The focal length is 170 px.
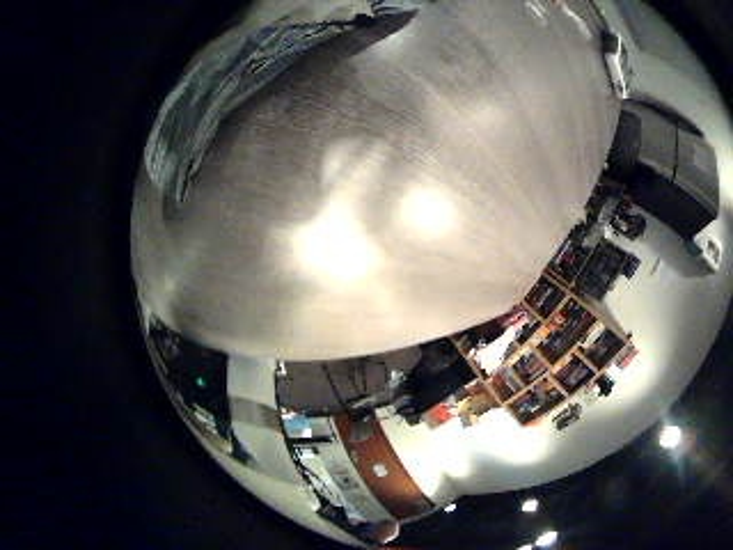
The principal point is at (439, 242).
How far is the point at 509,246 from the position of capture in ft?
0.798

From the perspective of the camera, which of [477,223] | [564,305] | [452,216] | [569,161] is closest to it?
[452,216]

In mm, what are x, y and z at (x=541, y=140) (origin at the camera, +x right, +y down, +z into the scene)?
(122, -121, 167)

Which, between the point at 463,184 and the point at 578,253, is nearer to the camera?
the point at 463,184

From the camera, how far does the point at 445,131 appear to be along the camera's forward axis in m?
0.113

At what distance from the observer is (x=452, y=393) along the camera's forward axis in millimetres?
1781

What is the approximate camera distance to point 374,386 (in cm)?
192.3

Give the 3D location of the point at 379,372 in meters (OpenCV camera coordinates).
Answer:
(-0.772, 1.661, 1.793)

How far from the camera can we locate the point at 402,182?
0.117 metres

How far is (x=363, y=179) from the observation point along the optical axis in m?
0.103

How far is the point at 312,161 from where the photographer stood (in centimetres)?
8.1

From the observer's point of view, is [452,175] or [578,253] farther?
[578,253]

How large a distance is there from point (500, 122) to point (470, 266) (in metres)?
0.165

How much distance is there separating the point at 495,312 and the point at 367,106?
42.1cm

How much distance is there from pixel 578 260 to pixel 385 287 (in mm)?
2121

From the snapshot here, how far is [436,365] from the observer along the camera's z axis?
1670 mm

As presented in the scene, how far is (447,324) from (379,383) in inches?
106.12

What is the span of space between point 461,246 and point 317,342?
0.649 feet

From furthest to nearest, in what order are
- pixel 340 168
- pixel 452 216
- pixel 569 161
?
pixel 569 161, pixel 452 216, pixel 340 168

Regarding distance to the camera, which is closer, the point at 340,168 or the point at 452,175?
the point at 340,168

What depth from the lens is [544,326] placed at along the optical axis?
57.91 inches

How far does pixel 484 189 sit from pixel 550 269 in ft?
6.151

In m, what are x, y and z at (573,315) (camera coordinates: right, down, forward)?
(1.378, 0.747, 1.394)
